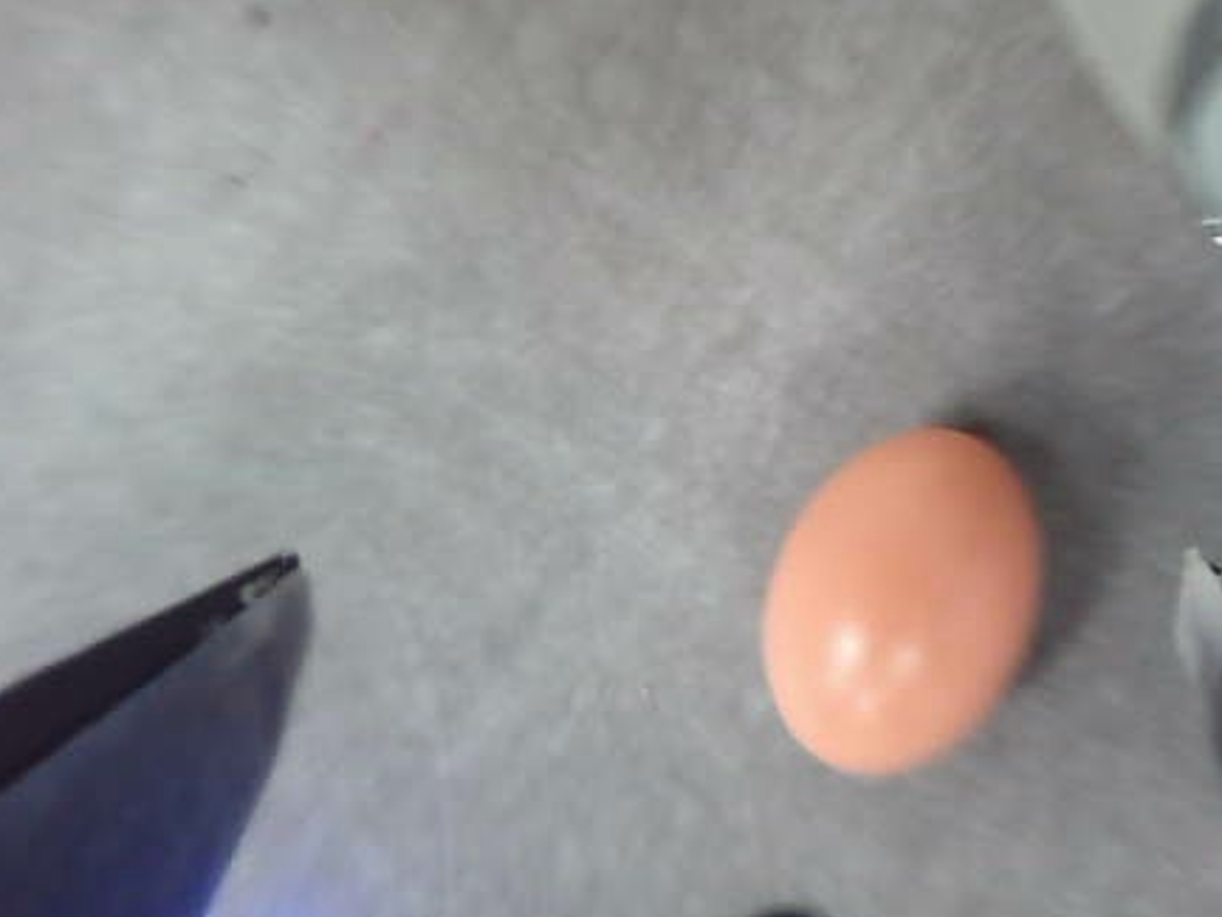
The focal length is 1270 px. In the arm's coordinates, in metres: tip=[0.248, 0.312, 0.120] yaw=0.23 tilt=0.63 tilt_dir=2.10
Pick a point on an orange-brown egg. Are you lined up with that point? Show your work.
Orange-brown egg: pixel (907, 602)
Going straight down, the gripper lands at: (866, 610)
Error right in the image: about 0.007 m
Error up in the image: about 0.000 m
Image right, in the arm's axes = (cos(yaw), sin(yaw)) = (cos(0.23), sin(0.23)) = (0.974, 0.228)
Image up, in the arm's axes = (-sin(yaw), cos(yaw)) = (-0.228, 0.974)
Move = error right * image right + error up * image up = 0.007 * (0.974, 0.228) + 0.000 * (-0.228, 0.974) = (0.007, 0.002) m
Target = tip + move = (0.248, 0.312) + (0.007, 0.002) = (0.255, 0.314) m
Distance to move = sqrt(0.007^2 + 0.002^2) = 0.007 m
Lined up (within 0.02 m)? 0.007 < 0.02, so yes
